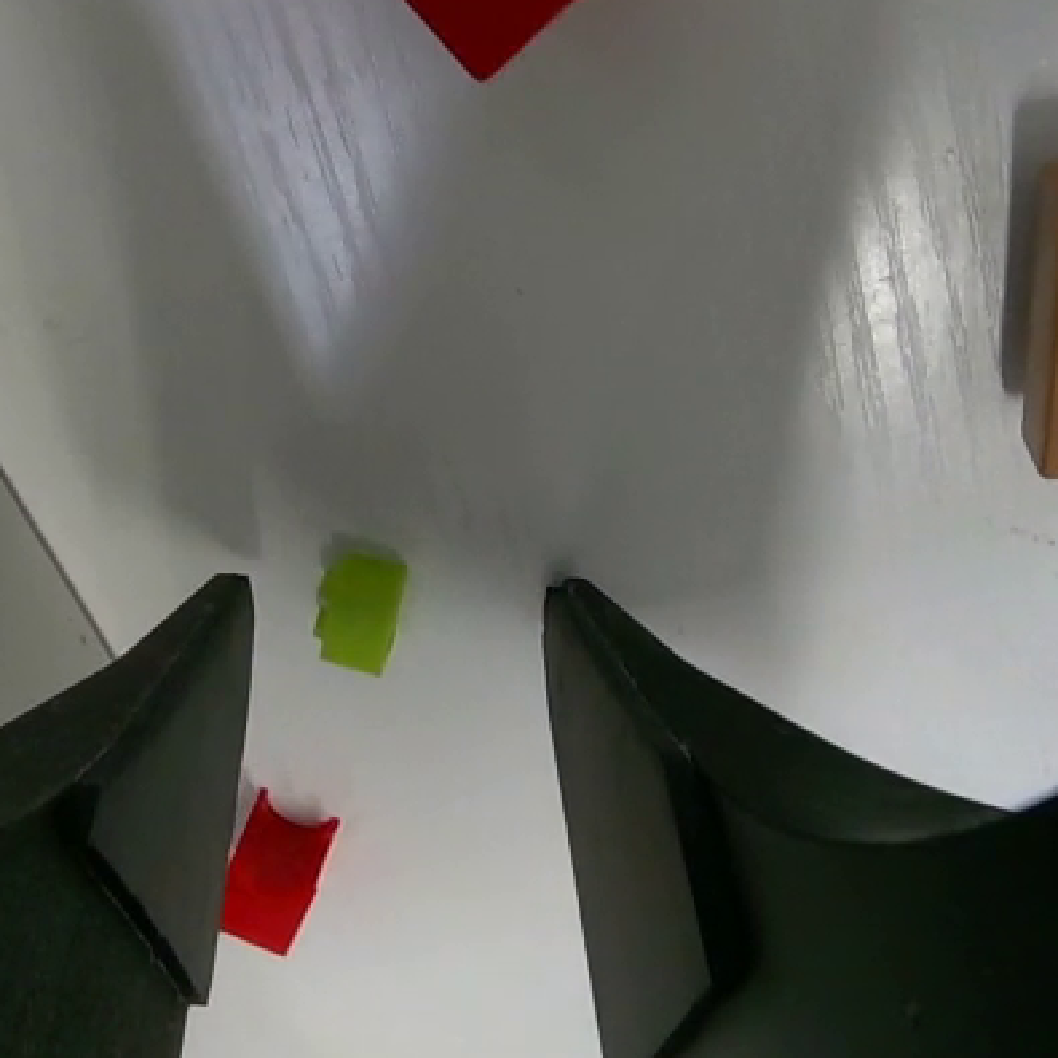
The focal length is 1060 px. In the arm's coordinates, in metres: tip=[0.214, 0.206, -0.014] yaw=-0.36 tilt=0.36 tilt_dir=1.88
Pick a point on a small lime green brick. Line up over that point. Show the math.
Small lime green brick: at (362, 609)
Where the gripper would land: (402, 580)
Gap right in the image ~ -0.005 m
Gap up in the image ~ -0.004 m
Image right, in the arm's axes = (cos(yaw), sin(yaw)) = (cos(-0.36), sin(-0.36)) = (0.936, -0.352)
Image up, in the arm's axes = (-sin(yaw), cos(yaw)) = (0.352, 0.936)
Move = gap right * image right + gap up * image up = -0.005 * (0.936, -0.352) + (-0.004) * (0.352, 0.936) = (-0.006, -0.002) m
New position = tip + move = (0.214, 0.206) + (-0.006, -0.002) = (0.208, 0.204) m
Distance to move = sqrt((-0.006)**2 + (-0.002)**2) = 0.006 m
Lined up already (within 0.02 m)? 0.006 < 0.02, so yes
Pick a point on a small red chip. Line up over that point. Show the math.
Small red chip: at (277, 869)
Where the gripper would land: (402, 580)
Gap right in the image ~ -0.022 m
Gap up in the image ~ -0.066 m
Image right, in the arm's axes = (cos(yaw), sin(yaw)) = (cos(-0.36), sin(-0.36)) = (0.936, -0.352)
Image up, in the arm's axes = (-sin(yaw), cos(yaw)) = (0.352, 0.936)
Move = gap right * image right + gap up * image up = -0.022 * (0.936, -0.352) + (-0.066) * (0.352, 0.936) = (-0.044, -0.054) m
New position = tip + move = (0.214, 0.206) + (-0.044, -0.054) = (0.170, 0.152) m
Distance to move = sqrt((-0.044)**2 + (-0.054)**2) = 0.070 m
Lined up already (within 0.02 m)? 0.070 >= 0.02, so no
